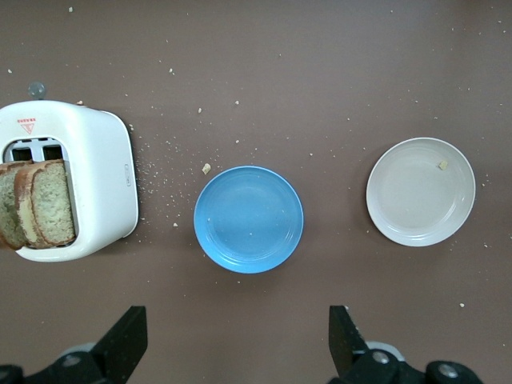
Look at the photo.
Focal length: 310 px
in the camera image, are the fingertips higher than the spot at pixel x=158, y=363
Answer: yes
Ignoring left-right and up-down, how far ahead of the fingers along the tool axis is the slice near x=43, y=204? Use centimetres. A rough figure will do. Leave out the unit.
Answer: 22
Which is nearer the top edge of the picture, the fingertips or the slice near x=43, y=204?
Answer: the slice near x=43, y=204
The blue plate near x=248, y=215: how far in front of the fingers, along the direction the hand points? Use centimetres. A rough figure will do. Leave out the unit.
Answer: 41
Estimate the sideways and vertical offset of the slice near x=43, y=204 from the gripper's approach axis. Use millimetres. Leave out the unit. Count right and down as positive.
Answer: -254, -33
